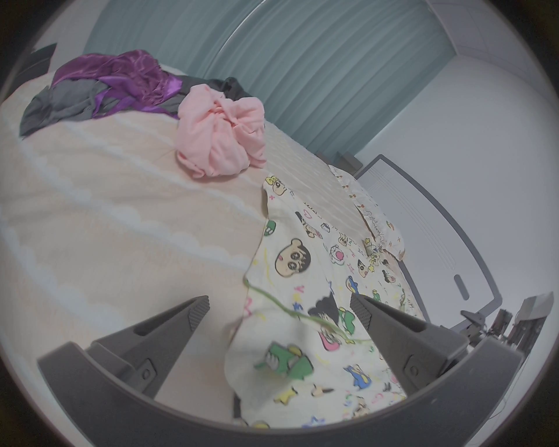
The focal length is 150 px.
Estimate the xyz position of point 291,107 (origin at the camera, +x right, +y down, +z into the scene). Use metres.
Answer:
(0.117, -1.016, 1.111)

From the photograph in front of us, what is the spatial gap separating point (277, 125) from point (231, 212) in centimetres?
137.5

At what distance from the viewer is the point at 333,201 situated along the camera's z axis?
0.541 m

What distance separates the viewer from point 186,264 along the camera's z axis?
106 mm

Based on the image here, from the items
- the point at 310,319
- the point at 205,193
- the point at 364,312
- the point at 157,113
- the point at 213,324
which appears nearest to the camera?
the point at 364,312

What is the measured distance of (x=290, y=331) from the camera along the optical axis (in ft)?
0.396

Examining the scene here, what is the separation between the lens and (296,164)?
0.540m

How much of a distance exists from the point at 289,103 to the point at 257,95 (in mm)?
278

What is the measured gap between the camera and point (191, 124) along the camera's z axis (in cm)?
14.0

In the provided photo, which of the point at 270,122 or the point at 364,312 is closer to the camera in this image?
the point at 364,312

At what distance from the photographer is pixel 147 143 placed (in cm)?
14.8

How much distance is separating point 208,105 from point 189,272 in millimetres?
200

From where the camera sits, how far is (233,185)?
206mm

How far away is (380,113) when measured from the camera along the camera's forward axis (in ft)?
3.767

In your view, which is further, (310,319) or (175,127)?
(175,127)

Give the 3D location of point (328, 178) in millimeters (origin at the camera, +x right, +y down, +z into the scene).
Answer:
(281, -254, 801)

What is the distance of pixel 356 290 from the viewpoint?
9.57 inches

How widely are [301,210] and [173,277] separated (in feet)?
0.760

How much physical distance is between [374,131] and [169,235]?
1.947 meters

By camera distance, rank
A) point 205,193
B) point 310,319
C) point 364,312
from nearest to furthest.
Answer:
point 364,312, point 310,319, point 205,193

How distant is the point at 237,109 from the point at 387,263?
588 millimetres

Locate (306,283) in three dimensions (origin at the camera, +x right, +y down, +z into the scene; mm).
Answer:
(31, 67, 159)

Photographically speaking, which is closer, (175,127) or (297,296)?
(297,296)
